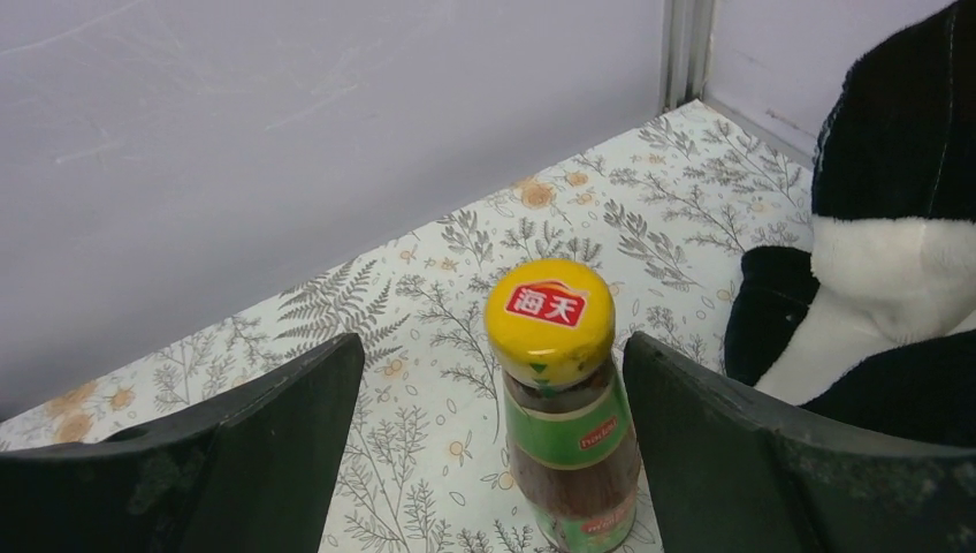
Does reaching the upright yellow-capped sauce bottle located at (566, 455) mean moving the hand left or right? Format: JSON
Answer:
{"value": "right"}
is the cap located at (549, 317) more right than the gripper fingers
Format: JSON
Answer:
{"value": true}
